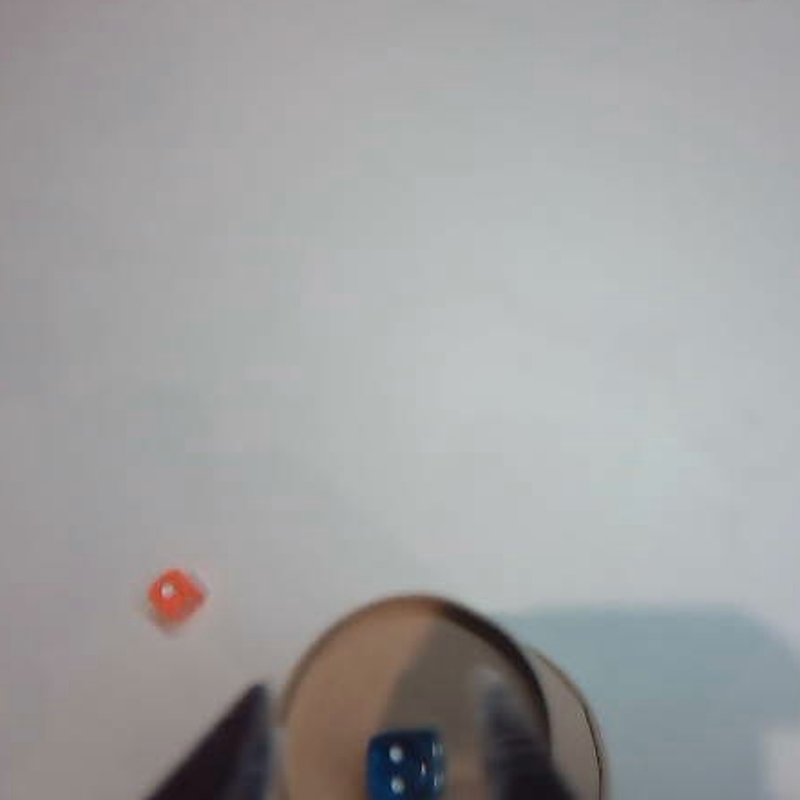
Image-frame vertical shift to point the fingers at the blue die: down
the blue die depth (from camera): 14.7cm
